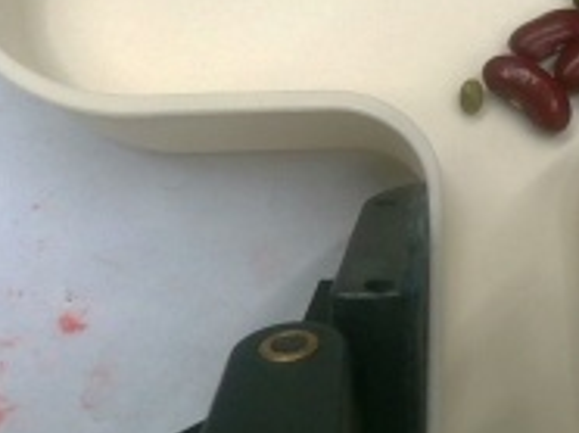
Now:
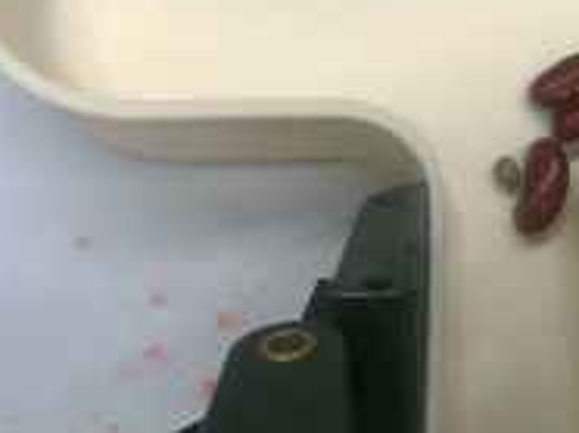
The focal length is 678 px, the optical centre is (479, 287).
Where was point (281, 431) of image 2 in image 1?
on the gripper
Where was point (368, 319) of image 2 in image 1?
on the gripper
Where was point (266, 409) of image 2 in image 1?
on the gripper
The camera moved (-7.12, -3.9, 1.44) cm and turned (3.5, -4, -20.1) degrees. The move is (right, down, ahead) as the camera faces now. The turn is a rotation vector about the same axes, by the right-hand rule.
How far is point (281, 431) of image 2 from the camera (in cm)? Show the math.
Same point in image 1: it moves with the camera, so can't triangulate
Depth by eye ~ 5.5 cm
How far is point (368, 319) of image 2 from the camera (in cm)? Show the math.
Same point in image 1: it moves with the camera, so can't triangulate
Depth by eye ~ 6.9 cm
